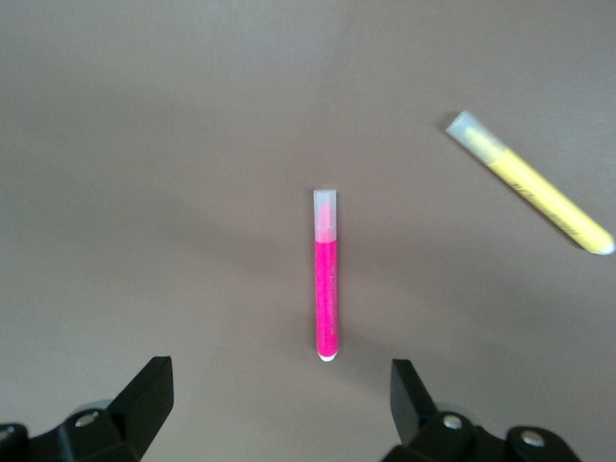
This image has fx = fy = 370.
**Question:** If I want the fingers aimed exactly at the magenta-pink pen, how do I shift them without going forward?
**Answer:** The move is 2.3 cm right and 3.6 cm up.

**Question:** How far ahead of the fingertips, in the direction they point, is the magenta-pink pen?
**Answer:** Looks like 10.3 cm.

